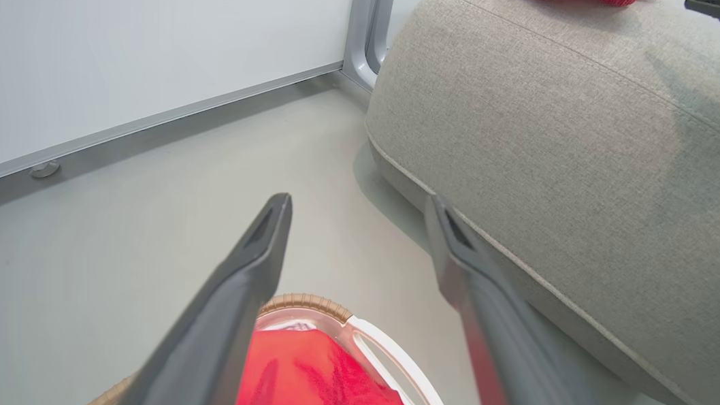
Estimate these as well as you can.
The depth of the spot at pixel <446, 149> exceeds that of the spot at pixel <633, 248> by 86 millimetres.
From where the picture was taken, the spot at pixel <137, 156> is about 519 millimetres away.
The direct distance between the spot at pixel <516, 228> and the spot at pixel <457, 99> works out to 156 millimetres.
